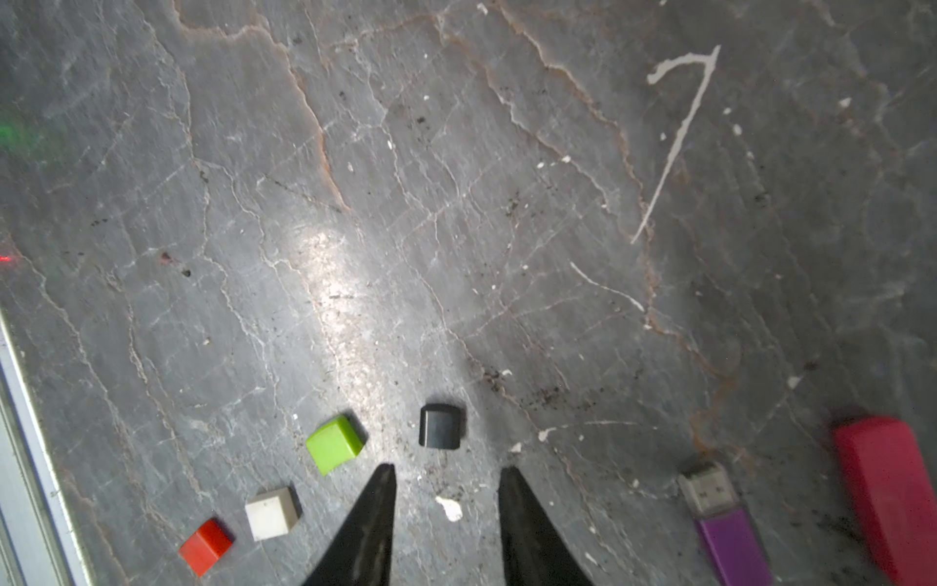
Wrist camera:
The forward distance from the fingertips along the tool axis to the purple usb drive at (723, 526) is 1.2cm.
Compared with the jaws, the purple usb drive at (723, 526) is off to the right.
